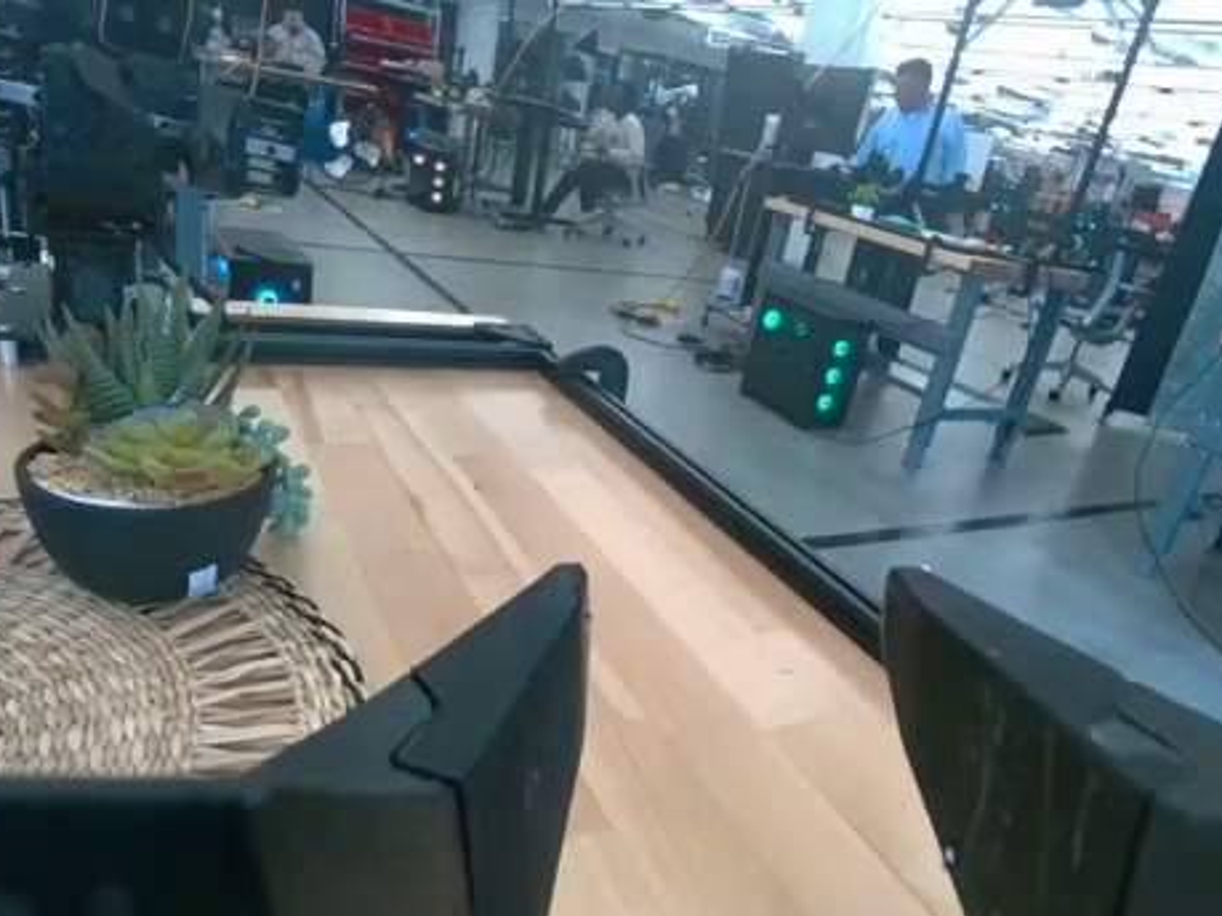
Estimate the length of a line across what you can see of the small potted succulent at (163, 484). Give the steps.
Actual size ≈ 12.8 cm
Edges: (93, 327), (211, 589)
Apparent size = √((211 − 93)² + (589 − 327)²) = 287 px
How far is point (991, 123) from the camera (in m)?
3.830
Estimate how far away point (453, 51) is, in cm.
460.1
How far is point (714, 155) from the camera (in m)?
4.473
